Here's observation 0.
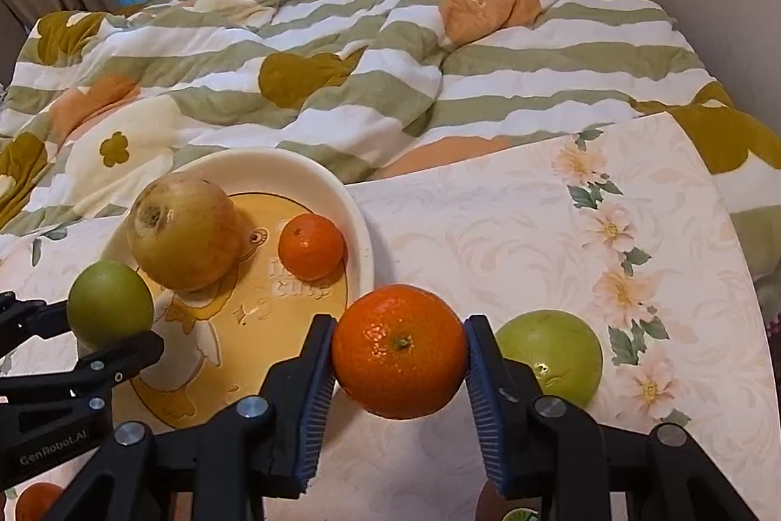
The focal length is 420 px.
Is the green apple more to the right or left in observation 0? Right
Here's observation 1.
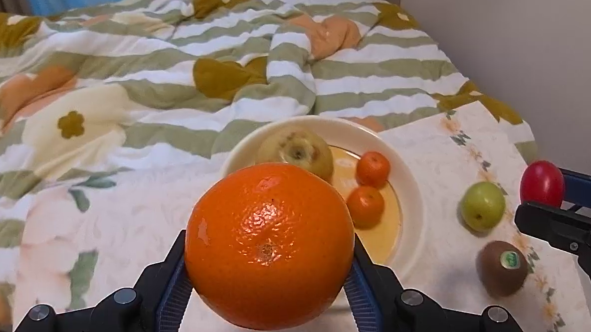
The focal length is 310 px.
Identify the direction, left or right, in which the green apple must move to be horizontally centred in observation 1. Left
